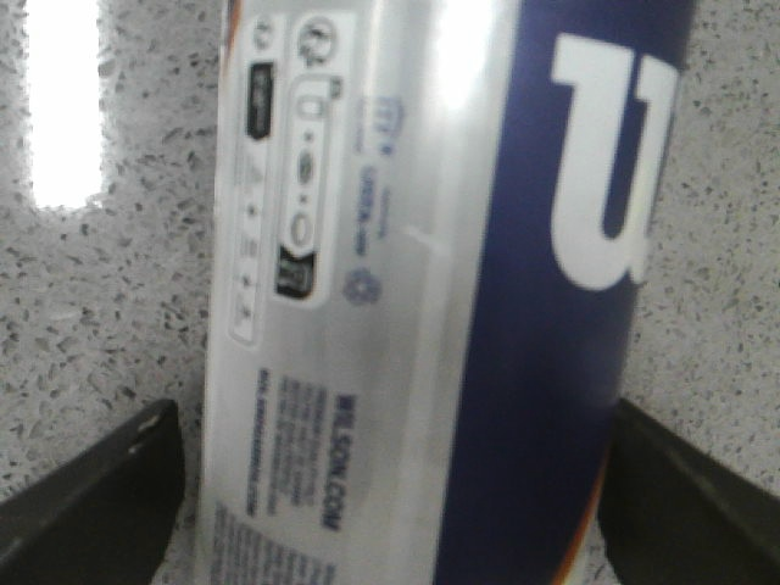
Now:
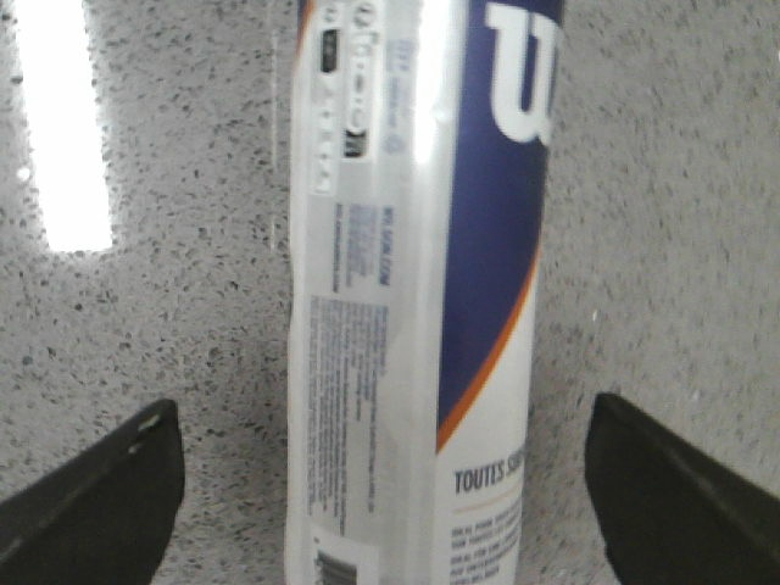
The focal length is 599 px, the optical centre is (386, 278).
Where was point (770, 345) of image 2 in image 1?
out of view
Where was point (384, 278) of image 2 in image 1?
[331, 516]
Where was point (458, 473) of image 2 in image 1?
out of view
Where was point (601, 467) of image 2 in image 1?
on the gripper
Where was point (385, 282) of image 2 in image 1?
[332, 523]
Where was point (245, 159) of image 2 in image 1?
[156, 213]
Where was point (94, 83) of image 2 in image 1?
out of view
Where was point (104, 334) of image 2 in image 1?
out of view
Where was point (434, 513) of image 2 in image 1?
out of view
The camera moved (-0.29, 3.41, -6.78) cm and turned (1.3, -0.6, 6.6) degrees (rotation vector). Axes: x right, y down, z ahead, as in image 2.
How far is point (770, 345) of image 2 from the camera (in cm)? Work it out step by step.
In image 1: out of view, so can't triangulate
Estimated depth: about 27.8 cm
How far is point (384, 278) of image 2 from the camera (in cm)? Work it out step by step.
In image 1: (331, 516)
Lens distortion: small
Without the rotation = (331, 516) rotated by (-1.3, 0.6, -6.6) degrees = (366, 536)
Shift in y = 536 - 278 = 258 px
Pixels from centre = 536 - 278 = 258 px
Depth = (focal length * move down - pixels from centre * move ahead) / shift = (599 * 3.41 - 258 * (-6.78)) / 258 = (2042.59 - (-1749.24)) / 258 = 3791.83 / 258 = 14.7 cm
